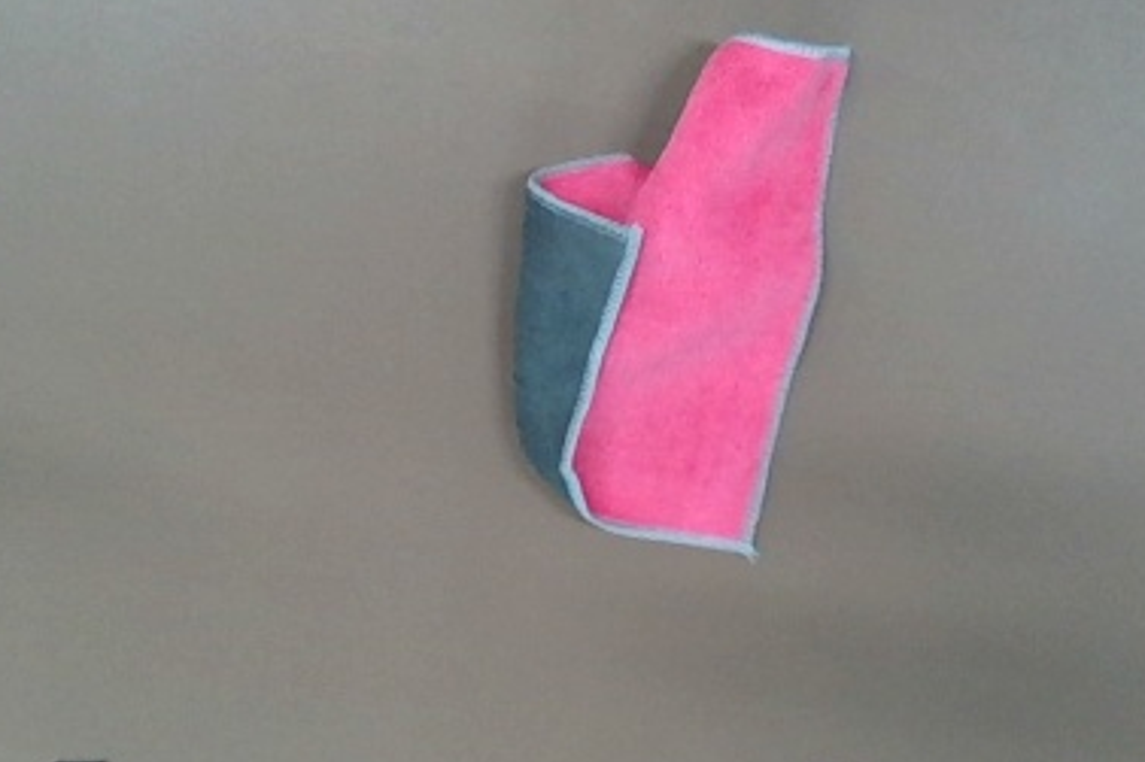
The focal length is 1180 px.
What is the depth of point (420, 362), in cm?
55.5
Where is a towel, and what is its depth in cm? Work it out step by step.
Location: (672, 271)
Edges: (633, 535), (692, 89)
Apparent size = sqrt((692 - 633)^2 + (535 - 89)^2) = 450 px
Physical size ≈ 20.8 cm
Distance = focal length * physical size / apparent size = 1180 * 20.8 / 450 = 54.5 cm
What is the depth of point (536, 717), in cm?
58.7
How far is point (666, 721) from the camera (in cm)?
58.5
